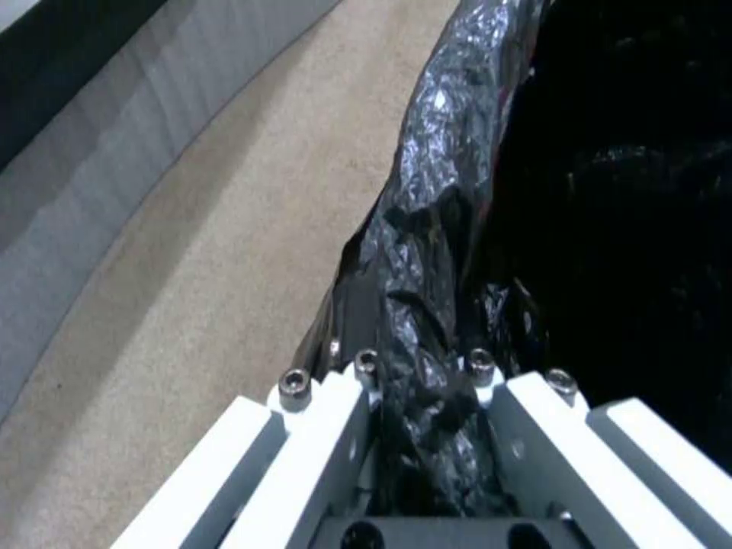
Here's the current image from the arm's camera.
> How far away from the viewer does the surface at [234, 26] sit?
around 599 millimetres
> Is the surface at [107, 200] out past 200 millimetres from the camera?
yes
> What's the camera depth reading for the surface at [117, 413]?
around 432 millimetres
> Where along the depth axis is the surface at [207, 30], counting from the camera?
around 556 millimetres
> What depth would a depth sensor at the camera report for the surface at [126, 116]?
around 488 millimetres
